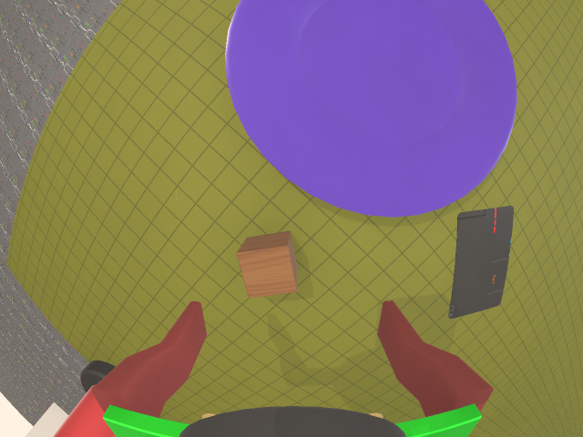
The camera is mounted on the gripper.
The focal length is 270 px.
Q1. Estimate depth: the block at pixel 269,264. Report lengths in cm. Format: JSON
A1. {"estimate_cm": 14.5}

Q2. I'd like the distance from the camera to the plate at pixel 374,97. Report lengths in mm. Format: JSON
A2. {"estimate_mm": 144}

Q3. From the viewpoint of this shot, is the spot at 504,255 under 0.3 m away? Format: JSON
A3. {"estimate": true}

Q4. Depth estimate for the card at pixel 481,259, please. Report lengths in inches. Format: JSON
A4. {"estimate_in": 6.6}

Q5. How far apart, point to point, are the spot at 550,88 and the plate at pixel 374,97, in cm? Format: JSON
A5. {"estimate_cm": 16.5}

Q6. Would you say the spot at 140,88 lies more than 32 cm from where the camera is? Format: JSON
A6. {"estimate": false}

